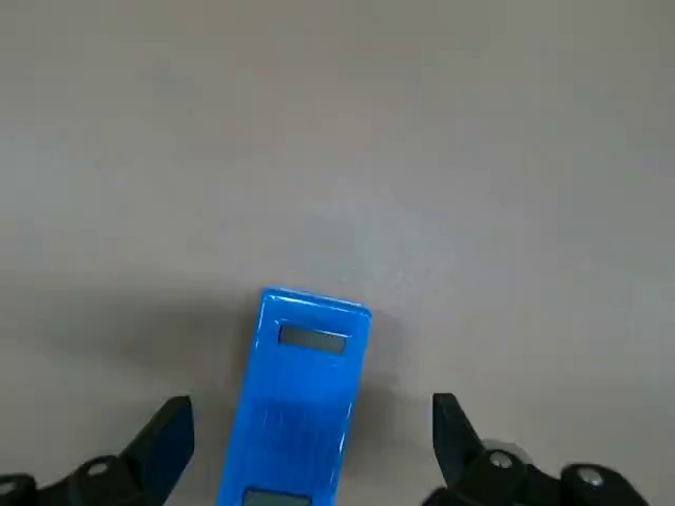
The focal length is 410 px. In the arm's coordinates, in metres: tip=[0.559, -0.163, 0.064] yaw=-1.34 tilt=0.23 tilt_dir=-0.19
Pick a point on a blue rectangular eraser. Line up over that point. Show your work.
Blue rectangular eraser: at (301, 395)
Going straight down, the gripper lands at: (314, 382)
Gap right in the picture: about -0.006 m
Gap up in the picture: about -0.006 m
Picture right, in the arm's axes = (cos(yaw), sin(yaw)) = (cos(-1.34), sin(-1.34)) = (0.229, -0.973)
Picture up, in the arm's axes = (-sin(yaw), cos(yaw)) = (0.973, 0.229)
Move = gap right * picture right + gap up * picture up = -0.006 * (0.229, -0.973) + (-0.006) * (0.973, 0.229) = (-0.007, 0.004) m
Target = tip + move = (0.559, -0.163) + (-0.007, 0.004) = (0.552, -0.159) m
Length of the move = sqrt((-0.007)^2 + 0.004^2) = 0.008 m
Lined up to begin with (within 0.02 m)? 0.008 < 0.02, so yes
